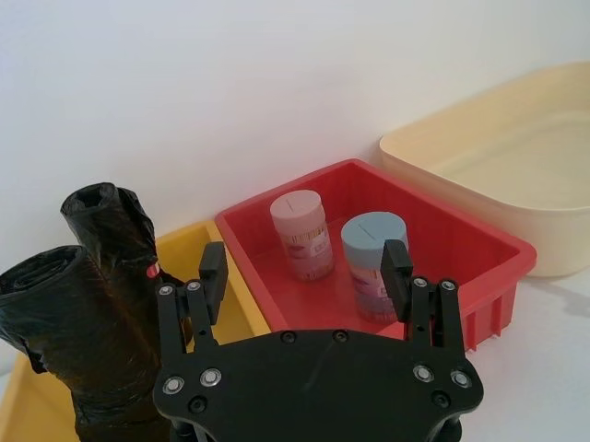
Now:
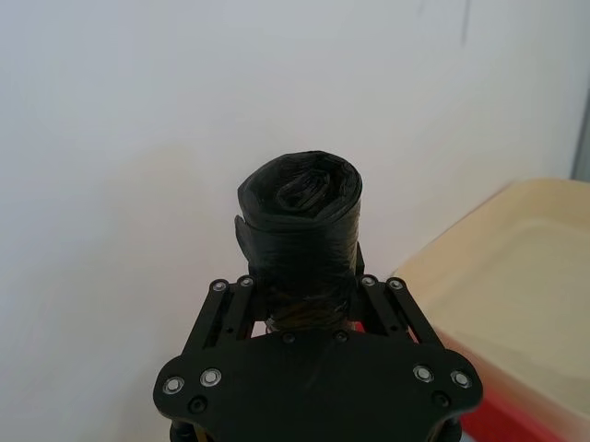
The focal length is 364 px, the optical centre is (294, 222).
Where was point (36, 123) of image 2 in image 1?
out of view
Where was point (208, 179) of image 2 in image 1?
out of view
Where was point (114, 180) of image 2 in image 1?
out of view
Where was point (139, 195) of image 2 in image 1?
out of view
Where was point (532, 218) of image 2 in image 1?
[563, 117]
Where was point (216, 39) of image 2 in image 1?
out of view
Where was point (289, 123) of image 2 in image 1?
out of view
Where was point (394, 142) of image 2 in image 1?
out of view
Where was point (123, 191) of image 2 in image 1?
out of view
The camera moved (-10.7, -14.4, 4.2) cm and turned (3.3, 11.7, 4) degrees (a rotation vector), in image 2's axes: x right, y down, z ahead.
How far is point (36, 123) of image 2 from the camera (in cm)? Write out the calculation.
Same point in image 1: out of view, so can't triangulate
Depth by eye ≈ 18.0 cm
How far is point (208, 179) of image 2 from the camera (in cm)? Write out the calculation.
Same point in image 1: out of view, so can't triangulate
Depth by eye ≈ 25.4 cm
